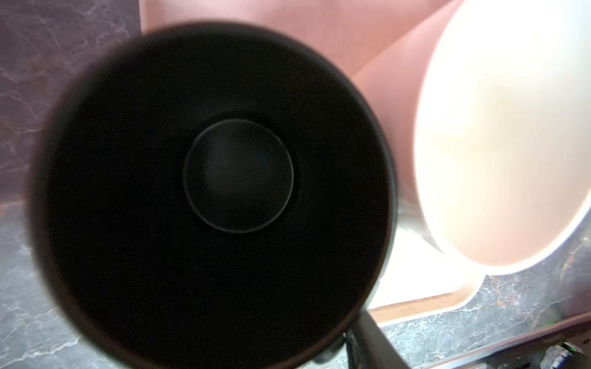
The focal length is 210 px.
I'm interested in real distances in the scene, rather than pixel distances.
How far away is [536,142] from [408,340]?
0.199 metres

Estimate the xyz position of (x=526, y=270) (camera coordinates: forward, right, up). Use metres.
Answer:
(0.234, 0.263, -0.092)

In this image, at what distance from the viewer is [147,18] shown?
0.115 metres

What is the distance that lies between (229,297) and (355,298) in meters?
0.054

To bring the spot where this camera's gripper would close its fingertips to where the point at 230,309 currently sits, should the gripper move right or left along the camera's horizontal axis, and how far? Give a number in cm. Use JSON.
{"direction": "left", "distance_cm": 2.5}

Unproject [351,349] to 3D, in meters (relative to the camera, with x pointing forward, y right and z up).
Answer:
(0.077, 0.022, -0.058)

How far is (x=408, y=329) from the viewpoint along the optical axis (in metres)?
0.201

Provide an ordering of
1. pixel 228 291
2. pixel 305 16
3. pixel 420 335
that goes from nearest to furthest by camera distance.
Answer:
1. pixel 228 291
2. pixel 305 16
3. pixel 420 335

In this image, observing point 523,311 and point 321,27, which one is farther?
point 523,311

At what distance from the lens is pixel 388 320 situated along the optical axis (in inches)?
6.97

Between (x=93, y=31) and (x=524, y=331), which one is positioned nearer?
(x=93, y=31)

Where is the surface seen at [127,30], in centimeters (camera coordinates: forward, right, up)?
(11.7, -9.3, 8.0)

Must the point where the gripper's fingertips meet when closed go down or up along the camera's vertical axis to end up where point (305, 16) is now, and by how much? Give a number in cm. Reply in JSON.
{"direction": "up", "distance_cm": 15.3}

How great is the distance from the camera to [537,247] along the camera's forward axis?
7.0 cm

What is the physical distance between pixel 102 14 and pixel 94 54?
0.020 m

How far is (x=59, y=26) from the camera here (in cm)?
11.0

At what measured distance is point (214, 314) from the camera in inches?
3.17

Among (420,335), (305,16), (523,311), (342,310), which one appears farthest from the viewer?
(523,311)

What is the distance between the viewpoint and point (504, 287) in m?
0.228

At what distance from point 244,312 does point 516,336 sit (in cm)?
34.7

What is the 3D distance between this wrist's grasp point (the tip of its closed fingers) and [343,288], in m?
0.029

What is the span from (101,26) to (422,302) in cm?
30.1

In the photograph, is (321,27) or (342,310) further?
(321,27)

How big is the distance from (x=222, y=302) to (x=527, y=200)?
5.11 inches

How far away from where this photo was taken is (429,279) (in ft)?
0.639

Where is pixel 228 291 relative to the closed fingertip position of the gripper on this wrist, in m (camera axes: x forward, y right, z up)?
(0.000, -0.028, 0.005)

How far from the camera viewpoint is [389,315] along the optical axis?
0.592 feet
